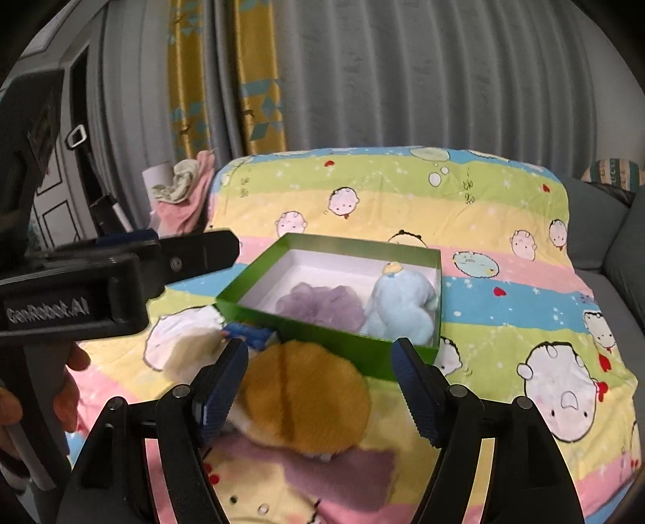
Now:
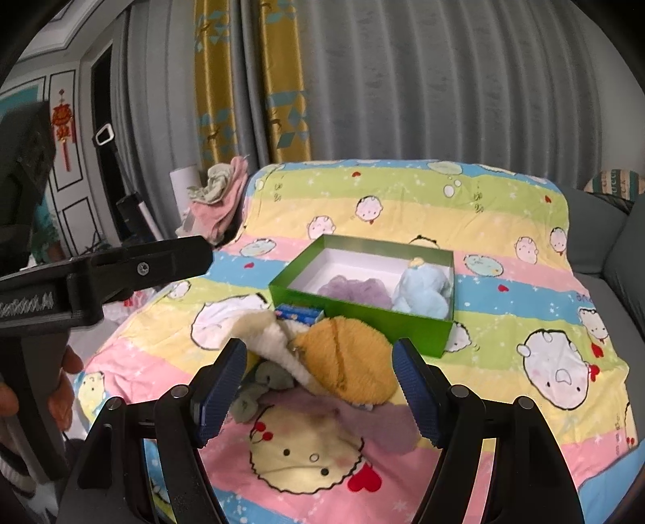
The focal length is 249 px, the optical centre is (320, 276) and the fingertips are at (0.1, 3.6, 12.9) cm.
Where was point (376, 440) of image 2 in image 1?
[336, 496]
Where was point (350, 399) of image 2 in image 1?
[302, 449]
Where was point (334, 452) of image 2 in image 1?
[285, 507]
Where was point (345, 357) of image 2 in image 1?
[298, 395]
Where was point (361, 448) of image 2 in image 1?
[317, 504]
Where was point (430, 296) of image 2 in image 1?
[410, 312]
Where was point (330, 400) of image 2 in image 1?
[275, 451]
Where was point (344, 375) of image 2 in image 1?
[293, 419]
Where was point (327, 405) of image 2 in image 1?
[271, 458]
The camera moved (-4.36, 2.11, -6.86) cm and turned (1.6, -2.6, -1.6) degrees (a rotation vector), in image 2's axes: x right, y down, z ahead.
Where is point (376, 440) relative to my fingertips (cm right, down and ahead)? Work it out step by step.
Match in image 1: (336, 496)
Lens distortion: too large to triangulate
Estimated depth ≈ 19.9 cm
Right of the camera ≈ 5.5 cm
Down from the camera ≈ 16.0 cm
Offset = (right, down, depth) − fingertips = (5.5, 16.0, 19.9) − (0.1, 3.6, 12.9) = (5.4, 12.4, 7.0) cm
Between the fingers? no
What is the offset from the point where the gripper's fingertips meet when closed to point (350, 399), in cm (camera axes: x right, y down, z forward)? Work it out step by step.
Match in image 1: (302, 449)
Lens distortion: too large to triangulate
Estimated depth ≈ 23.5 cm
Right of the camera ≈ 3.2 cm
Down from the camera ≈ 12.8 cm
Offset = (right, down, depth) − fingertips = (3.2, 12.8, 23.5) − (0.1, 3.6, 12.9) = (3.1, 9.2, 10.6) cm
Between the fingers? no
